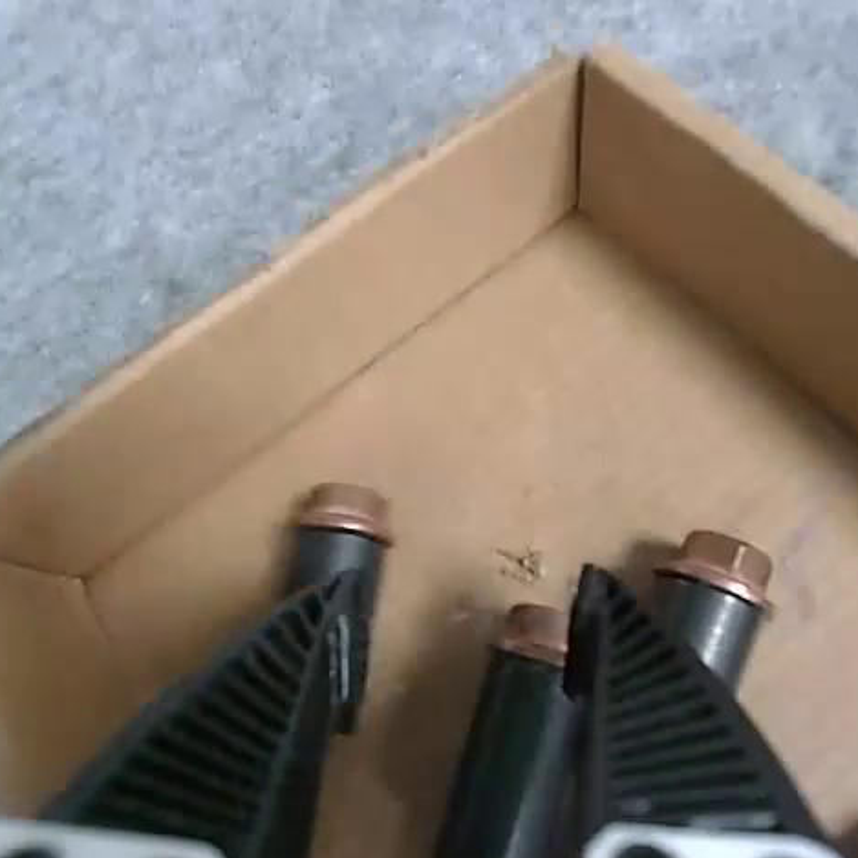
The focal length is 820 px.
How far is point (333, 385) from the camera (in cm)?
17.3
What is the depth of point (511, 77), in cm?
20.6
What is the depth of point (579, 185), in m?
0.175
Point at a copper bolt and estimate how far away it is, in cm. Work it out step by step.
Pixel: (337, 507)
Edges: (304, 500), (388, 518)
Size in pixels = sqrt((388 - 304)^2 + (518 - 500)^2) = 86 px
Physical size ≈ 1.6 cm
Distance = focal length * physical size / size in pixels = 820 * 1.6 / 86 = 15.3 cm
